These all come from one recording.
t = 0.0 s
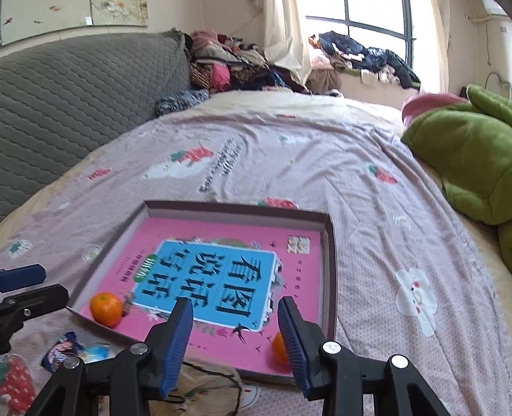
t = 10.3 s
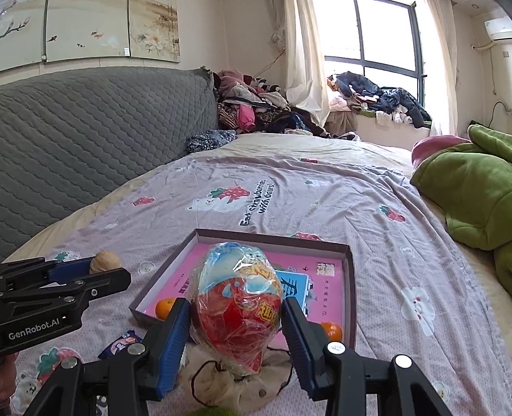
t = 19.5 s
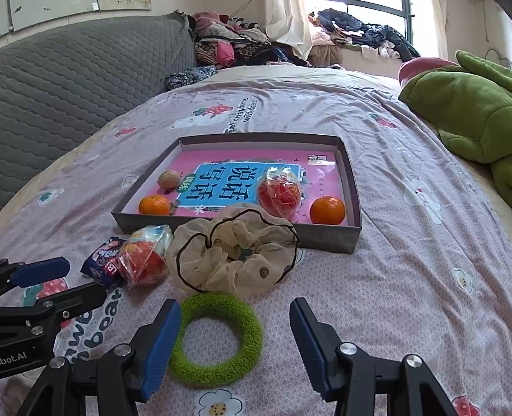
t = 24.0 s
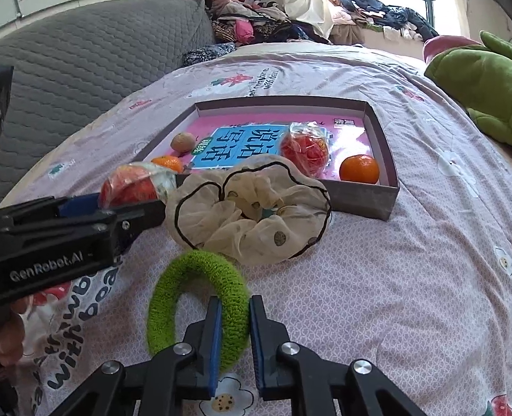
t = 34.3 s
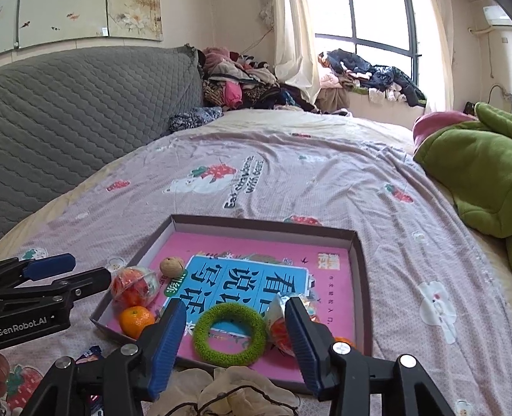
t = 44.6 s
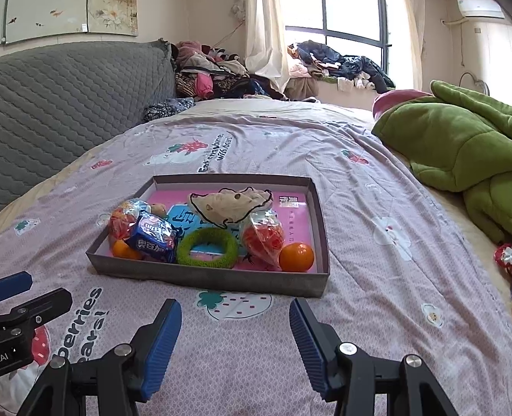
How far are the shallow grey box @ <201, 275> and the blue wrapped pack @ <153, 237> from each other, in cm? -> 7.9
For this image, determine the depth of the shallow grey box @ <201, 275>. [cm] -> 23.6
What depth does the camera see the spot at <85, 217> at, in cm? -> 36.1
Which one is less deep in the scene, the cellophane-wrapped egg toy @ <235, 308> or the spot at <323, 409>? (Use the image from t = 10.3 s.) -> cellophane-wrapped egg toy @ <235, 308>
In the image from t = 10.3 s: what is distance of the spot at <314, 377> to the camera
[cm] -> 6.1
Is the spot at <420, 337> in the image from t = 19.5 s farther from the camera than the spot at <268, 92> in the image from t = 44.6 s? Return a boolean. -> false
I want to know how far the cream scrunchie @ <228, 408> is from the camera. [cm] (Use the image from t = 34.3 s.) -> 12.4
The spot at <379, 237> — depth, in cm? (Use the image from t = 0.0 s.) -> 32.2
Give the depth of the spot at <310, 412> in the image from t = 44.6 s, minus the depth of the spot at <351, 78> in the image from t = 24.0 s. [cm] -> -37.4
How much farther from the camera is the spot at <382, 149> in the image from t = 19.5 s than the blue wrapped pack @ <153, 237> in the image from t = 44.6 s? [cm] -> 14.3
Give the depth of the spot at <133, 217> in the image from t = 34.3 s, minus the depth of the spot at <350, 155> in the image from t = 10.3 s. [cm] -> -72.0
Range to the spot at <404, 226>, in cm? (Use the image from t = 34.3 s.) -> 37.7
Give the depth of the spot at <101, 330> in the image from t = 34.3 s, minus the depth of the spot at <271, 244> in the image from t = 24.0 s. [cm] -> 5.8
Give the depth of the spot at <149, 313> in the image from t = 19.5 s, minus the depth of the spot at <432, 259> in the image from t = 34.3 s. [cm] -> -12.0
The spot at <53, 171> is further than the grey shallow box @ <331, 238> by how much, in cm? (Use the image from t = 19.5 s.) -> 27.2
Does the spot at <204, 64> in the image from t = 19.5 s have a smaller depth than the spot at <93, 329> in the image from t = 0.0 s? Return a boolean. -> false
